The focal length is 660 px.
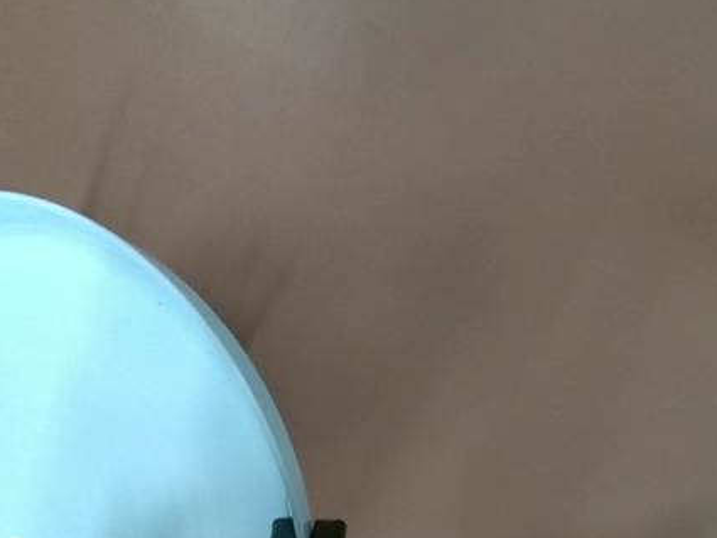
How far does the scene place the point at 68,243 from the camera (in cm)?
17.2

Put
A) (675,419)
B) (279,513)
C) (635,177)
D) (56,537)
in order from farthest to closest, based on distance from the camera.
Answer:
1. (675,419)
2. (635,177)
3. (56,537)
4. (279,513)

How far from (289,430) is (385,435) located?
0.091 metres

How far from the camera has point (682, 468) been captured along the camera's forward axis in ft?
2.066

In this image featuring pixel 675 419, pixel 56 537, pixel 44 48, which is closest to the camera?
pixel 56 537

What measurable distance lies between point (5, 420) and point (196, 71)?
0.391 meters

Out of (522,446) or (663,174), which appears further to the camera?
(522,446)

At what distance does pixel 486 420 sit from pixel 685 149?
11.54 inches

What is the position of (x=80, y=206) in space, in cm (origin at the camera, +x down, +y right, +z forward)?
(-5.2, -23.3, 54.7)

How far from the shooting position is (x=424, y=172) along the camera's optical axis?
21.72 inches

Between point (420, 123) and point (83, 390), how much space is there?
41.3 cm

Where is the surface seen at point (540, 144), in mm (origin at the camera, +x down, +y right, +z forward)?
(-102, 150, 549)

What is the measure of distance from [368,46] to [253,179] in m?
0.140

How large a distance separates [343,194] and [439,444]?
0.832ft

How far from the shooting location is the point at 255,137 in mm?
540

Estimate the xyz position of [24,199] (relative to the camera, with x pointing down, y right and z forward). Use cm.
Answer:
(-1.7, -8.5, 16.6)

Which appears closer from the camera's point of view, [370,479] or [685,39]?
[685,39]

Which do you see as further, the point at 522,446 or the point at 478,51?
the point at 522,446

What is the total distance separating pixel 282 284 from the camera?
1.872 ft

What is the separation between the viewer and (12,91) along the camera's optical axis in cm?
52.4

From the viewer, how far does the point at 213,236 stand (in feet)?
1.831

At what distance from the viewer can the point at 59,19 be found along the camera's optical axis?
0.513 metres

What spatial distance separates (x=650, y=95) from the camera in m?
0.543
